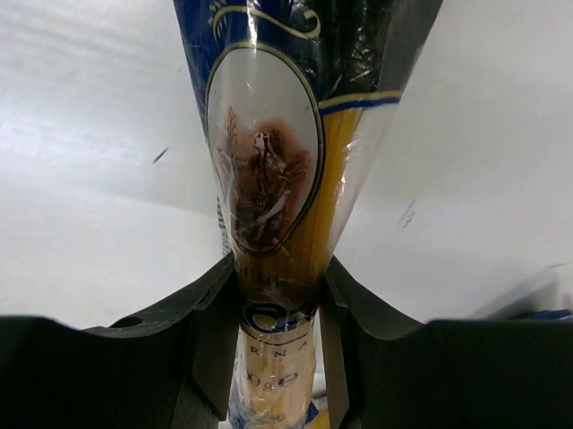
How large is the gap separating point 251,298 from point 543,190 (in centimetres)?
16.1

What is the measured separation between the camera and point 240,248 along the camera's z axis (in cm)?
10.3

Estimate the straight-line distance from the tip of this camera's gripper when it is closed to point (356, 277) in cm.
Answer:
6.2

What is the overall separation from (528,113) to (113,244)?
0.630 ft

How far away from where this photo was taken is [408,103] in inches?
5.50

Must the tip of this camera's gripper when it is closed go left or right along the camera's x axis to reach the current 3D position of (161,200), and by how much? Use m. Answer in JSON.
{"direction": "left", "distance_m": 0.050}

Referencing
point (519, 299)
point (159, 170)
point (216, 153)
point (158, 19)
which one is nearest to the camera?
point (216, 153)

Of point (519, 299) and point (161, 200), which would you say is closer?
point (161, 200)

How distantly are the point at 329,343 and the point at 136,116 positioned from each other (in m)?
0.102

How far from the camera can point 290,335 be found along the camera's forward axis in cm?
12.1

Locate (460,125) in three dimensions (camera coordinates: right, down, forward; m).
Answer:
(0.071, -0.037, 0.149)

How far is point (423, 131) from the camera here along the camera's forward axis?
14.8 cm

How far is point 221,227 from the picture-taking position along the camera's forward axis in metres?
0.159

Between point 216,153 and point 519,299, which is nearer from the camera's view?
point 216,153

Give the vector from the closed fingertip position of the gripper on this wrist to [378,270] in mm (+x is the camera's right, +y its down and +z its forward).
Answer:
(52, 13, 44)

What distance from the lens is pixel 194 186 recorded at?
0.147 meters

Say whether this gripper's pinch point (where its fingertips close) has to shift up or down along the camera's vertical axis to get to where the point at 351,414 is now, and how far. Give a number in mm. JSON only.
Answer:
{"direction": "down", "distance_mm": 22}

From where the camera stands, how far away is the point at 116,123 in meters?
0.127

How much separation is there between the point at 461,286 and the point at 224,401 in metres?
0.164

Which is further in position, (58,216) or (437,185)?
(437,185)

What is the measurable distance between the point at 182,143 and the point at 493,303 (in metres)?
0.216

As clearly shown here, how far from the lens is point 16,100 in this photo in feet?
0.386

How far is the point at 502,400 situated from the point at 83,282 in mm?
183

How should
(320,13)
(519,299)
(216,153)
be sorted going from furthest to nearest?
(519,299), (216,153), (320,13)

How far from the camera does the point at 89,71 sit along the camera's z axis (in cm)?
11.6

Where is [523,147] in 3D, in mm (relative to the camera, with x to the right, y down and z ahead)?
(106, -30, 161)

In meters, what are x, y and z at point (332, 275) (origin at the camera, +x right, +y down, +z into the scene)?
(0.012, 0.020, 0.109)
